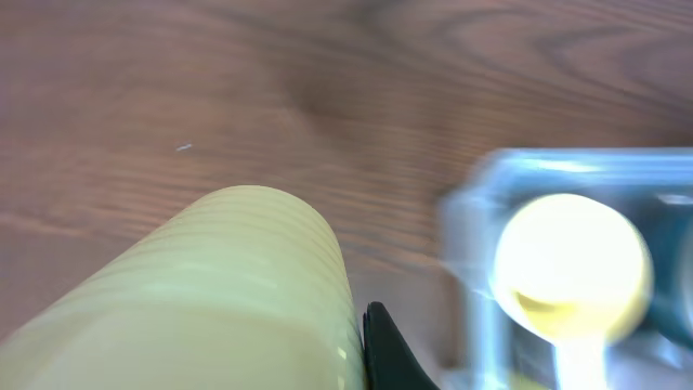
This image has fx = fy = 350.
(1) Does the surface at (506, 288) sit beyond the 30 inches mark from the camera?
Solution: no
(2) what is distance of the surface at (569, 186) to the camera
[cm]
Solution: 36.1
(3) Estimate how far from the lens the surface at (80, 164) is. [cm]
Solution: 33.1
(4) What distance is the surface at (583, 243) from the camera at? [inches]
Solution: 11.8
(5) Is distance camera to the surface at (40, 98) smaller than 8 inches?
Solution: no
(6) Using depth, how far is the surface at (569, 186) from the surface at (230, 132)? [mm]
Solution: 348
